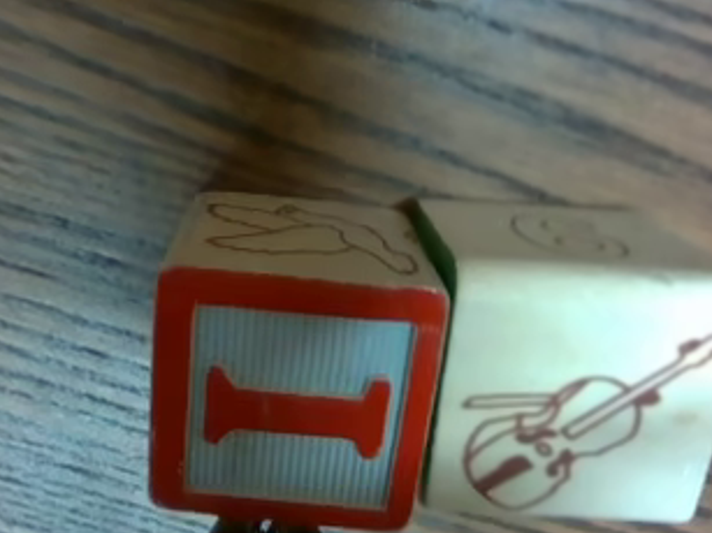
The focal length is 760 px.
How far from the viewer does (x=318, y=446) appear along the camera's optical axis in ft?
0.246

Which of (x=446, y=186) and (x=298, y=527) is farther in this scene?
(x=446, y=186)

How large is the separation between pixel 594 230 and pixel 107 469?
0.259 ft

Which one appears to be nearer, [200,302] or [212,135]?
[200,302]

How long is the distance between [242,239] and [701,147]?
6.4 cm

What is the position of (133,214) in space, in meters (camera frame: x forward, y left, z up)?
(0.101, 0.031, 0.007)

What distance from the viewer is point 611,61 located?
0.100 m

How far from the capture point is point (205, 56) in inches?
3.76

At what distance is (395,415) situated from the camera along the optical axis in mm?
75

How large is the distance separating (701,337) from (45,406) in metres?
0.088

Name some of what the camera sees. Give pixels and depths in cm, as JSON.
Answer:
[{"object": "red-framed block", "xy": [293, 411], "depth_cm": 7.4}, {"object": "pale violin block", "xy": [583, 399], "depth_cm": 8.2}]

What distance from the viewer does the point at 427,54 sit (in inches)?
3.85

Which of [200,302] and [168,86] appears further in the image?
[168,86]

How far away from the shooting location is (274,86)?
0.320ft

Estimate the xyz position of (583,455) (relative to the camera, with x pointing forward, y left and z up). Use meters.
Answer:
(0.084, -0.024, -0.020)

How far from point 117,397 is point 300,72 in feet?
0.180

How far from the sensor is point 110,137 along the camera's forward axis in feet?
0.320

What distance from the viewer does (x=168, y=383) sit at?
0.072 m
